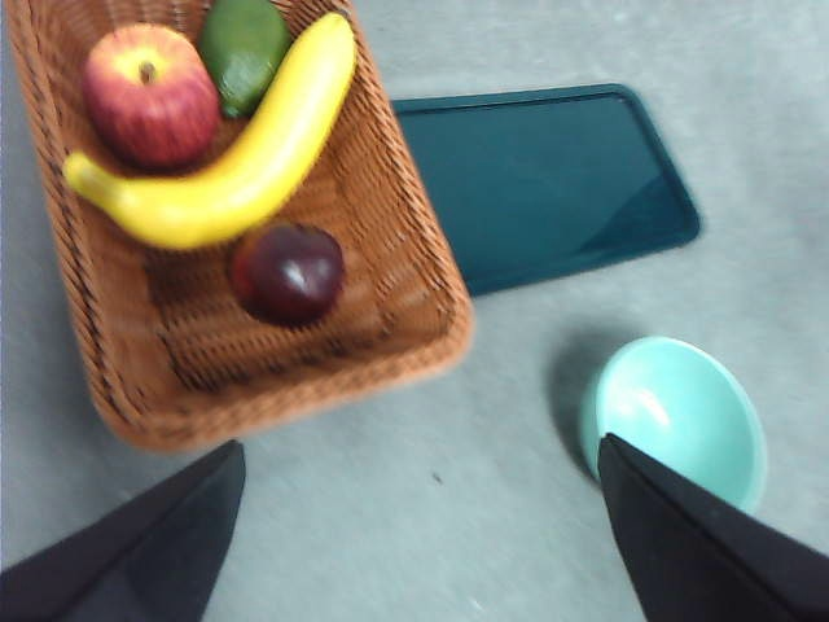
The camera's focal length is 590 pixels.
The gap from the gripper tips to the plum is around 19.9 centimeters.
In the end effector frame, the vertical misalignment between the approach axis and the banana is 3.3 centimeters up.
Distance from the claw tips to the green fruit is estimated at 31.7 centimeters.
Getting the TCP in line with the red apple takes 14.5 centimeters to the left and 6.9 centimeters up.
Measured from the fingertips, the wicker basket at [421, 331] is 22.6 centimeters away.
